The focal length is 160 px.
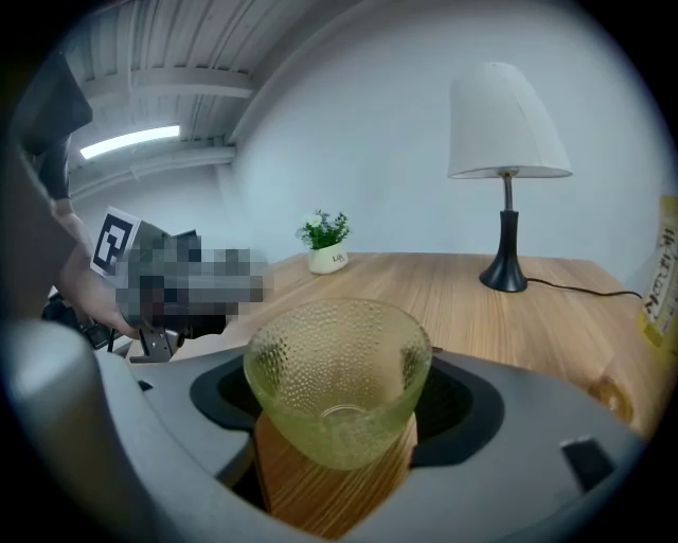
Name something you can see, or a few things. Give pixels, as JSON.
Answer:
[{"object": "knobbly yellow-green glass cup", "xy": [338, 381]}]

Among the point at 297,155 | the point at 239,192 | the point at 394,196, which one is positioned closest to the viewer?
the point at 394,196

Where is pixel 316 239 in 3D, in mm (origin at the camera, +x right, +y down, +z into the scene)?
(-57, -72, 414)

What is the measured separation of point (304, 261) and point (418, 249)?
688 millimetres

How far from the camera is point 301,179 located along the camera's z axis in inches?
51.09

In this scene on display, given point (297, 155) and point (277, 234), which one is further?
point (277, 234)

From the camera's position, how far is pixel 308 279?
45.2 cm

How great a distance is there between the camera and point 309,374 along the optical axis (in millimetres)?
90

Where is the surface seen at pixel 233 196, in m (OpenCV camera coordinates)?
(-1.726, -1.158, 2.272)

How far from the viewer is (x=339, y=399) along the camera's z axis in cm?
9.5

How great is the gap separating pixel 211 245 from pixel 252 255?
2.608 feet

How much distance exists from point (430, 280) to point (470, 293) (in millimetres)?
82

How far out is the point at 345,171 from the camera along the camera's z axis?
1017 mm

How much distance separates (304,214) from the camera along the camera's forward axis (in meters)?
1.439

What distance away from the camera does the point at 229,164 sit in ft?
6.984

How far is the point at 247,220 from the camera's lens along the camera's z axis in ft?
7.460

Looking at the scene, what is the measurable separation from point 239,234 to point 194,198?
3.434ft

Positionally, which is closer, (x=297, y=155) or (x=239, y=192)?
(x=297, y=155)
